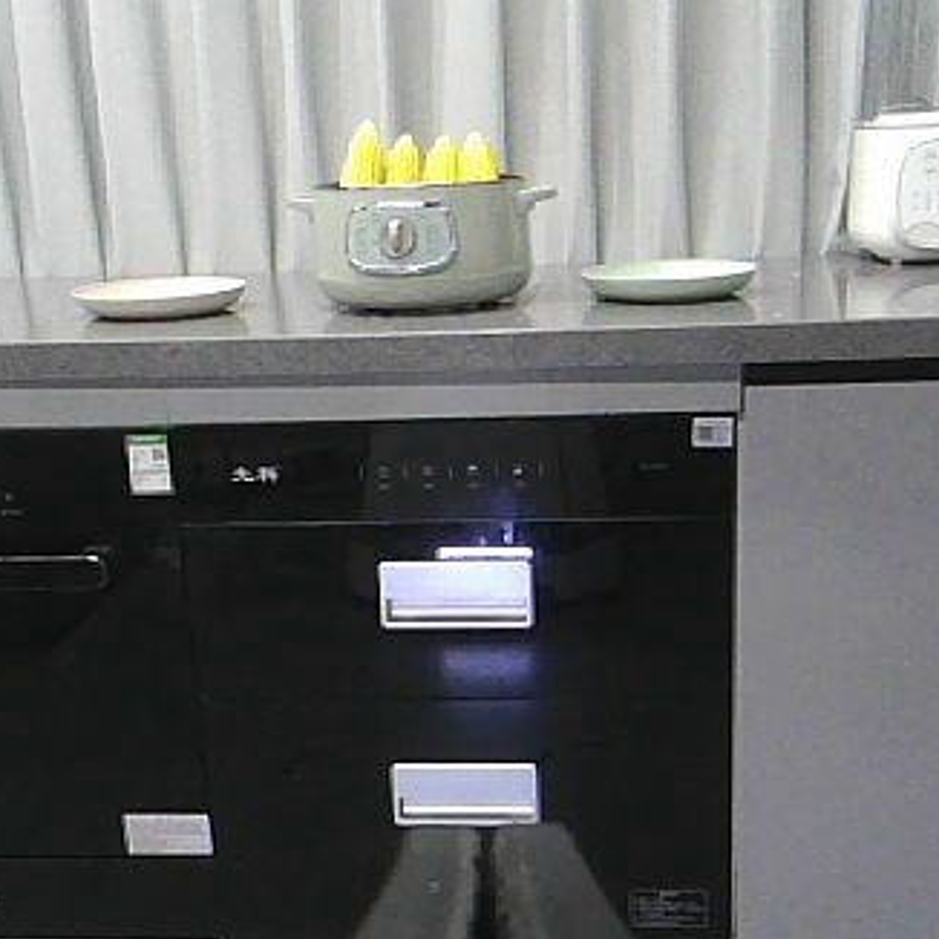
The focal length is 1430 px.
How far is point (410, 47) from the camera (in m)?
1.931
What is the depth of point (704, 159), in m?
1.958
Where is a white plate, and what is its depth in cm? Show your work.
Pixel: (191, 295)
Edges: (76, 298), (237, 298)
Span in the image = 237 − 76 = 161 px
Real span ≈ 18.0 cm
Depth = focal length × real span ÷ span in the image = 1430 × 18.0 ÷ 161 = 159.9 cm
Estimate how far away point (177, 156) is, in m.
2.031
